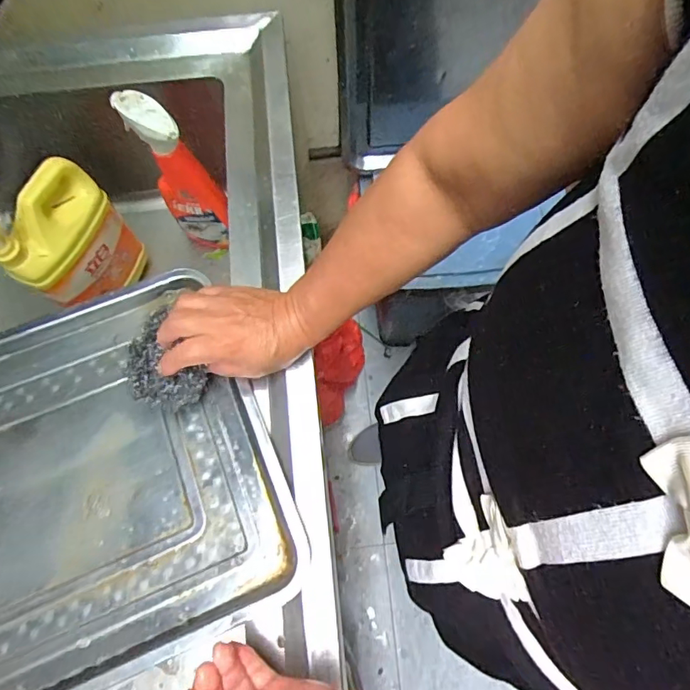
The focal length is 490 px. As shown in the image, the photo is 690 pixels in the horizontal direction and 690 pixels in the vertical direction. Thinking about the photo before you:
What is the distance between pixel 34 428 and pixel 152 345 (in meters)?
0.146

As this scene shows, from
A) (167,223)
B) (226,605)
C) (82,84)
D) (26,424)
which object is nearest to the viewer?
(226,605)

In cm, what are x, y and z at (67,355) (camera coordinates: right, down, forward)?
(-27.6, 1.1, 49.2)

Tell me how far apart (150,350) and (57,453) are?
5.29 inches

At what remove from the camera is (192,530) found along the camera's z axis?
0.425 meters

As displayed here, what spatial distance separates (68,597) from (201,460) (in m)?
0.151

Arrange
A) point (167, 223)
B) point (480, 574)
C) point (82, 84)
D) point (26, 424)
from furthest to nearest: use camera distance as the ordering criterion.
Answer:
point (167, 223)
point (82, 84)
point (26, 424)
point (480, 574)

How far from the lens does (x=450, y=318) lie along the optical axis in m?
0.434

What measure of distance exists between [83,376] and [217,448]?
0.511ft

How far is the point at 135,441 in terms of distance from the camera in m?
0.456

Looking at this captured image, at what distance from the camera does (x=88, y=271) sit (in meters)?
0.613

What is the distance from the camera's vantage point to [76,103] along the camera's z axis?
0.593 metres

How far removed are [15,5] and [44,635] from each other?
2.436 ft

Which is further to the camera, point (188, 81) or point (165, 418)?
point (188, 81)

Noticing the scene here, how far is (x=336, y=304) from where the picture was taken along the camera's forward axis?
396mm

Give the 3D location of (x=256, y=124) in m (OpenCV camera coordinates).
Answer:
(-0.099, -0.247, 0.552)

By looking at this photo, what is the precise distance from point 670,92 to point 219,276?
662 mm

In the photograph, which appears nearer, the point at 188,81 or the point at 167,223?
the point at 188,81

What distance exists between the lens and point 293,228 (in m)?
0.503

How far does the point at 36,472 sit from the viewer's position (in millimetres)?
443

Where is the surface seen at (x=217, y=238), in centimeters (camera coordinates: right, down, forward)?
(-18.9, -15.8, 73.3)

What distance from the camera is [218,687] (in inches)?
13.40

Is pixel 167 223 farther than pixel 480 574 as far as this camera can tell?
Yes
